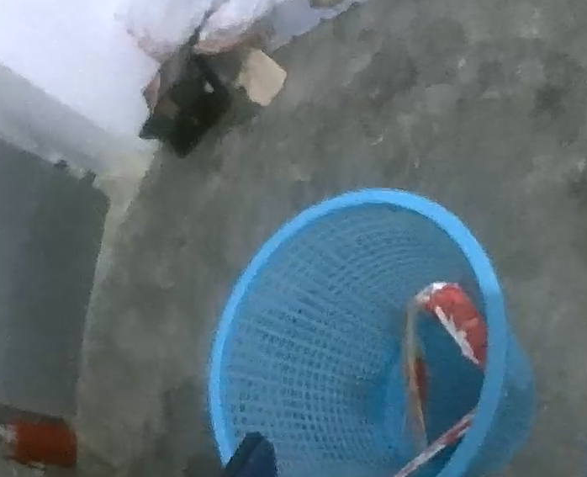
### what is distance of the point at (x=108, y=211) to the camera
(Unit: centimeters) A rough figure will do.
124

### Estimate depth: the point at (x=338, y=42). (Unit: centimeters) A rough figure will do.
90

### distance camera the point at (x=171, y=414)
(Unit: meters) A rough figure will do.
0.79

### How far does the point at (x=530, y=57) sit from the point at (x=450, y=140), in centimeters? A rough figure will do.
16

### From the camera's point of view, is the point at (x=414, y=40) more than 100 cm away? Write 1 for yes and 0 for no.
0

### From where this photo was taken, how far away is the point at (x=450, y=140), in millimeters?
638

